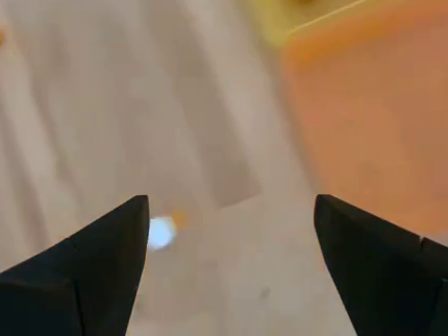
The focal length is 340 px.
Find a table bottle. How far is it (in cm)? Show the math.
Position in the image: (160, 233)
Edges: (167, 215), (167, 246)
Span in the image = 246 - 215 = 31 px
Actual span ~ 2.6 cm
Distance = focal length * actual span / span in the image = 340 * 2.6 / 31 = 28.5 cm
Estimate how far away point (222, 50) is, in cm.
34.7
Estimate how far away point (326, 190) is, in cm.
32.5
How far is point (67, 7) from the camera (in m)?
0.38
